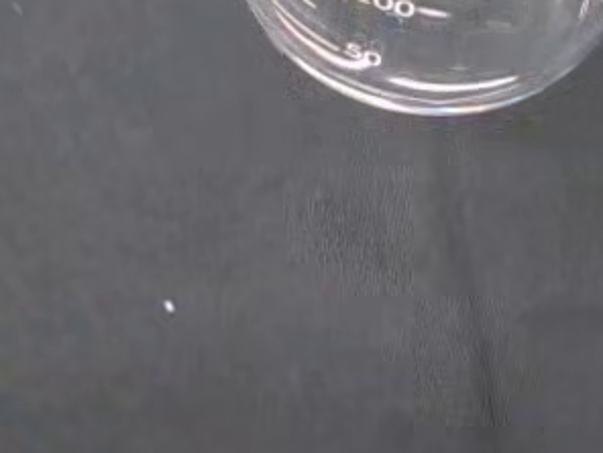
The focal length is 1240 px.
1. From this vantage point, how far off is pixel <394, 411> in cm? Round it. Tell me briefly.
Its depth is about 23 centimetres.
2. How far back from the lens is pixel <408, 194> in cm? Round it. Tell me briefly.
Roughly 25 centimetres from the viewpoint.
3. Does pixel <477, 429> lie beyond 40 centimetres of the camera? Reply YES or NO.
NO
